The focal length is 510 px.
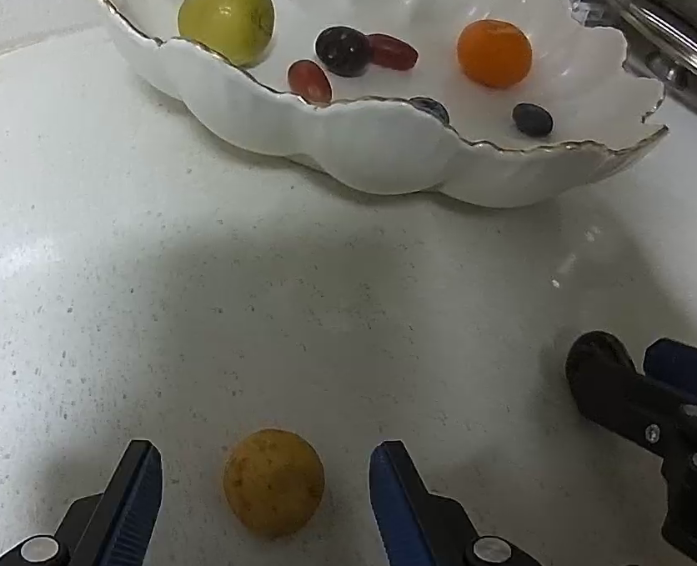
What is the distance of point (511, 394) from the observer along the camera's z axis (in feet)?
0.56

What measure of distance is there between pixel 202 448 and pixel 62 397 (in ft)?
0.15

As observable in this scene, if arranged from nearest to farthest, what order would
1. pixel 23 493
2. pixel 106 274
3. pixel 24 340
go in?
pixel 23 493
pixel 24 340
pixel 106 274

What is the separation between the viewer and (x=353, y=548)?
5.04 inches

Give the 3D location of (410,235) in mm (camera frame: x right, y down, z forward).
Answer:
(25, -19, 205)

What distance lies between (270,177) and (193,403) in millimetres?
105

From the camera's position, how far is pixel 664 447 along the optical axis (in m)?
0.11

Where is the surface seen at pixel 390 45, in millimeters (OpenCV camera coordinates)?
(27, -132, 264)

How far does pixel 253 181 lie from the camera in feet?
0.68

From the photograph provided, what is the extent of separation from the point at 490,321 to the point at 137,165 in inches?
6.17

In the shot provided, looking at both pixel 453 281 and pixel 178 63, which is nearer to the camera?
pixel 178 63

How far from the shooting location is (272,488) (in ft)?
0.38

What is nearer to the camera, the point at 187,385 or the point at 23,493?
the point at 23,493

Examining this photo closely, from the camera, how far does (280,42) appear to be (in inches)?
10.74

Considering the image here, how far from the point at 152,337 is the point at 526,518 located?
0.436ft

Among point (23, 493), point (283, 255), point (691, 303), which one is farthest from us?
point (691, 303)

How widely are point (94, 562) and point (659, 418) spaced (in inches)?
5.24

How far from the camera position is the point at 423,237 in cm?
20.6

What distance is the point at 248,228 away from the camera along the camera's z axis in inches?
7.48

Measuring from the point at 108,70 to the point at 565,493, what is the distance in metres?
0.29

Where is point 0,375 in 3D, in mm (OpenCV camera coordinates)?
(-110, 28, 133)

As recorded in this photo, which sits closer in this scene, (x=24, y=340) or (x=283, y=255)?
(x=24, y=340)

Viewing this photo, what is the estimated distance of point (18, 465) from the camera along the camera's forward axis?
0.389 ft
